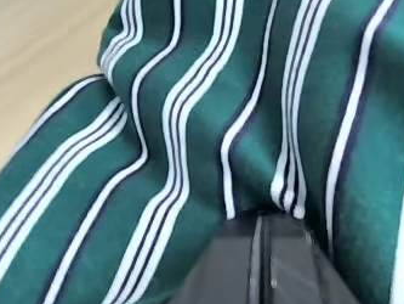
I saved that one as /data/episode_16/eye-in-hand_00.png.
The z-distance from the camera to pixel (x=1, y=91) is 0.225 m.
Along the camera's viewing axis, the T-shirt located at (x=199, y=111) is 0.116 m out.
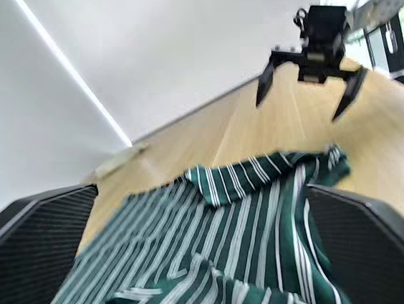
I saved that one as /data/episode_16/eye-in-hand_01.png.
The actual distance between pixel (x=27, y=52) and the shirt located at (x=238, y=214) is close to 1.001 m.
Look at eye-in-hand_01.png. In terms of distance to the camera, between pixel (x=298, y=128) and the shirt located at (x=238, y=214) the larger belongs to pixel (x=298, y=128).
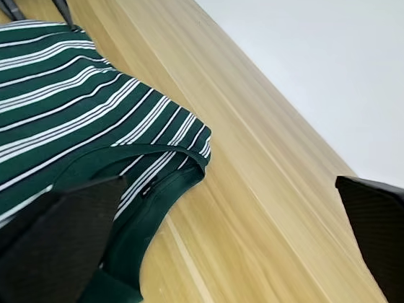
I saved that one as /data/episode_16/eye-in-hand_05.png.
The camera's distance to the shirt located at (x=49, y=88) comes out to 0.215 m.
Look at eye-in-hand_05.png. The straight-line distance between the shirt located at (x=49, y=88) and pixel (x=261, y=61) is 0.612 m.
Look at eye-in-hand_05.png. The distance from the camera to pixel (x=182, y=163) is 0.241 m.
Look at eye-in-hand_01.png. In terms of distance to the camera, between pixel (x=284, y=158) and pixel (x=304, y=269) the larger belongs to pixel (x=284, y=158).
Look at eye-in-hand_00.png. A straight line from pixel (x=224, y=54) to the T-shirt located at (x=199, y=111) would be 0.023 m long.
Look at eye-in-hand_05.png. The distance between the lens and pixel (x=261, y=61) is 0.686 m.
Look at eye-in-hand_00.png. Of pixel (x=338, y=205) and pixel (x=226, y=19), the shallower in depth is pixel (x=338, y=205).
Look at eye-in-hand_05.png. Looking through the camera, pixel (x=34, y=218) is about 0.052 m away.
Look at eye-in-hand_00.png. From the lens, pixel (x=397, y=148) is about 0.077 m away.
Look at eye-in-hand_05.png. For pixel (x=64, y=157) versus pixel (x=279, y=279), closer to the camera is pixel (x=64, y=157).
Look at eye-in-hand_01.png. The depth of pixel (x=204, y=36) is 0.835 m.
